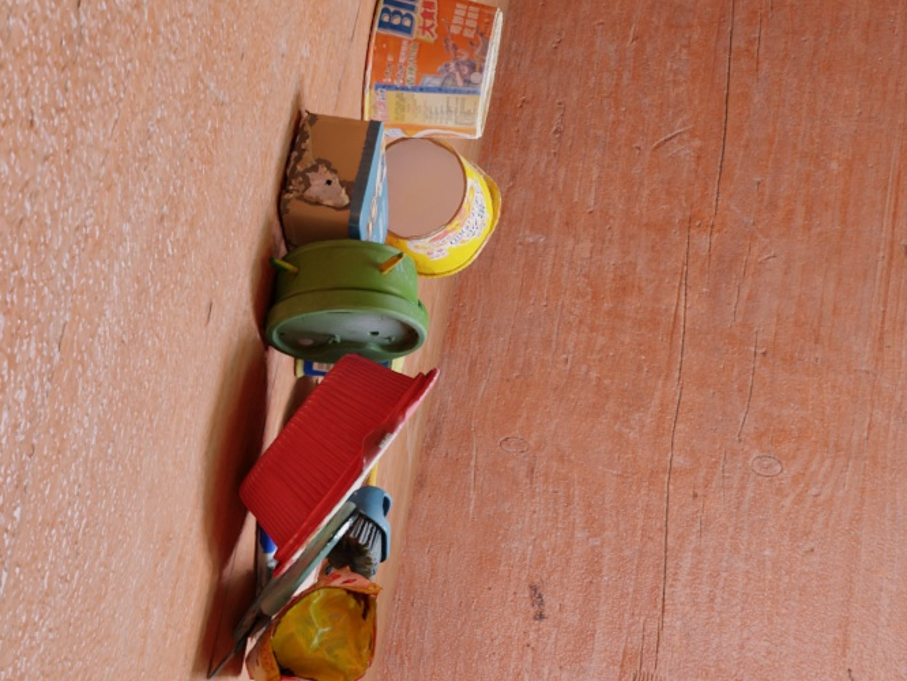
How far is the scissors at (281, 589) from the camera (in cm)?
96.0
